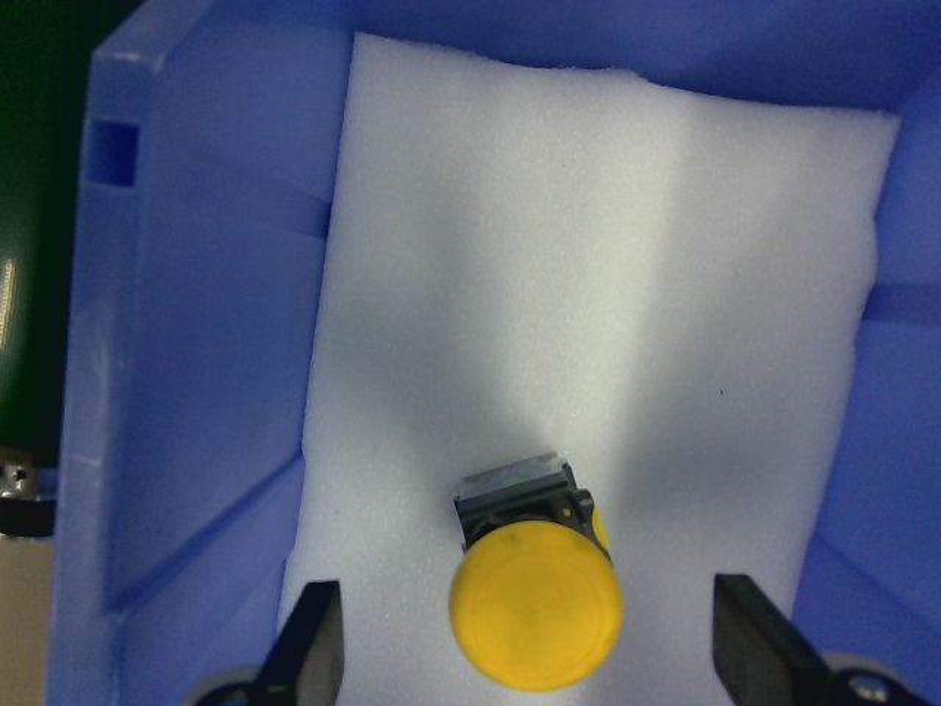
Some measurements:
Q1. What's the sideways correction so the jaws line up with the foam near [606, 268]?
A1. right 2.9 cm

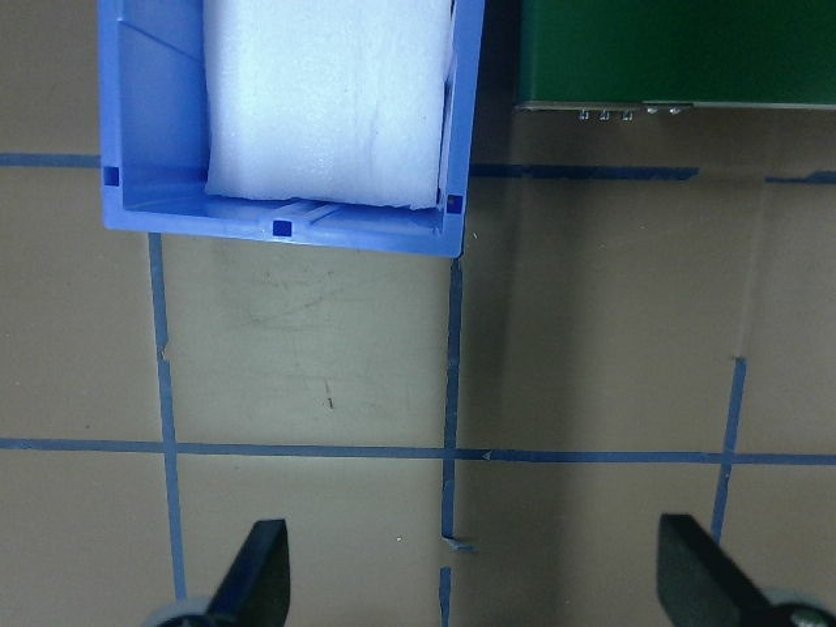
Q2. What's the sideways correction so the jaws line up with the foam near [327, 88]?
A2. left 8.0 cm

